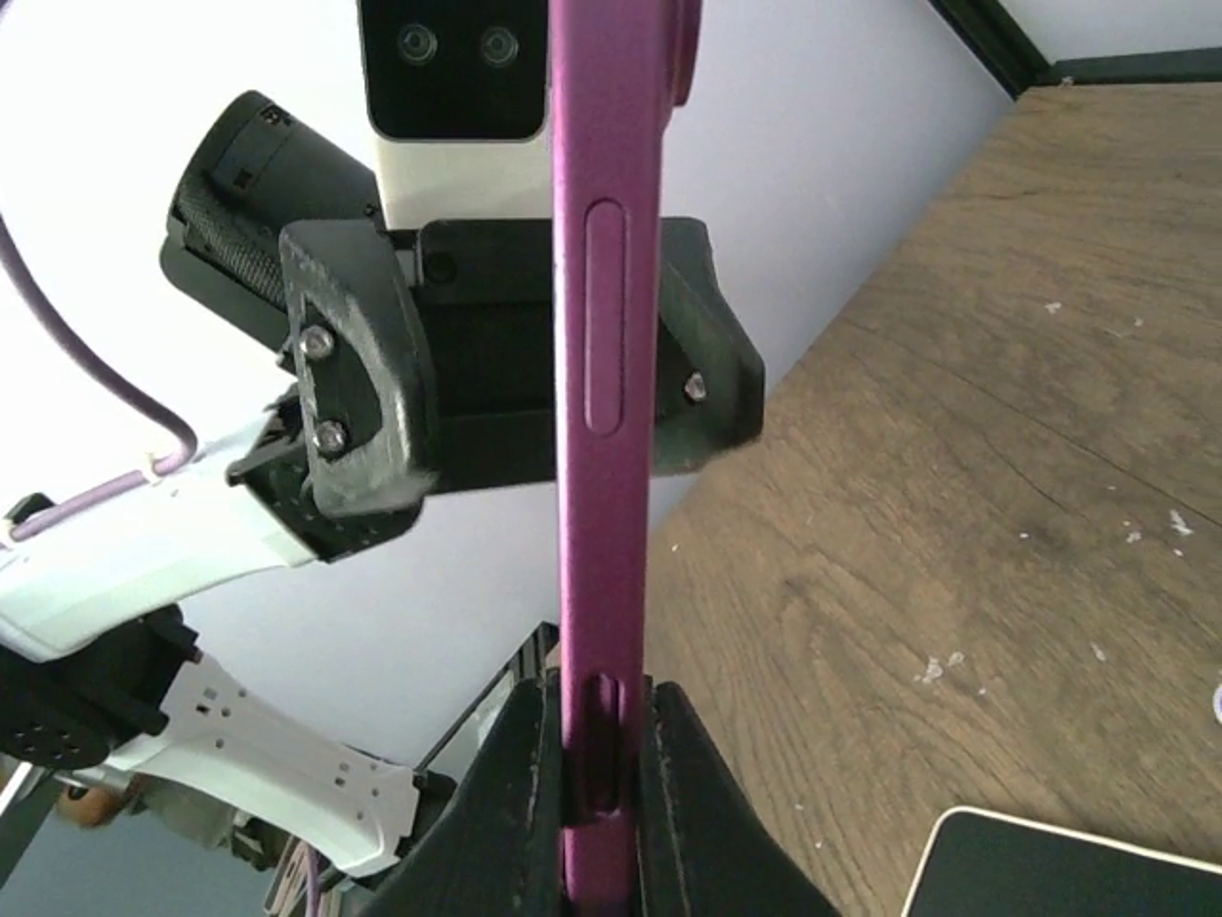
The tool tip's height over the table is 29.8 centimetres.
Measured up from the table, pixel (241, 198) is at 39.6 centimetres.
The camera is 35.1 centimetres above the table.
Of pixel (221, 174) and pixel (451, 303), pixel (451, 303) is lower.
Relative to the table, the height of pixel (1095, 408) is 0.0 centimetres.
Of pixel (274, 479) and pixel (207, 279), pixel (274, 479) is lower.
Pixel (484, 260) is 33.2 centimetres above the table.
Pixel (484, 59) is 35.7 centimetres above the table.
